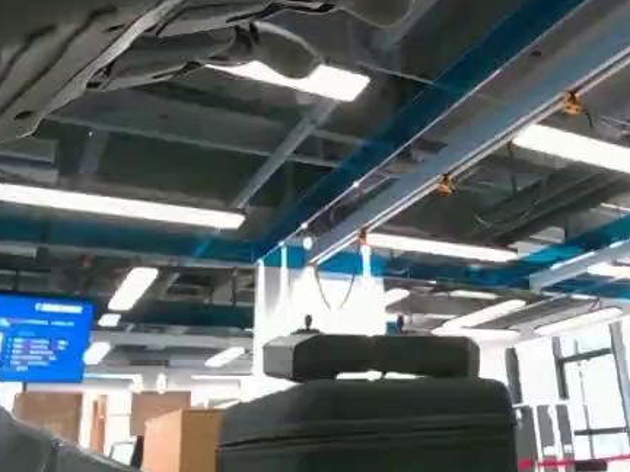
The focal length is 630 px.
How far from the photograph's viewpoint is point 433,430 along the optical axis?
19.19 inches

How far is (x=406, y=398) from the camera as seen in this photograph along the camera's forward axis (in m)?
0.488

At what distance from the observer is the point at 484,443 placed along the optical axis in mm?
500

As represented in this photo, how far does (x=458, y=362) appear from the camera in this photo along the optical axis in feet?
1.848

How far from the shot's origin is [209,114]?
3.263 m

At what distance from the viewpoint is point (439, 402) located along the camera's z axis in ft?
1.629
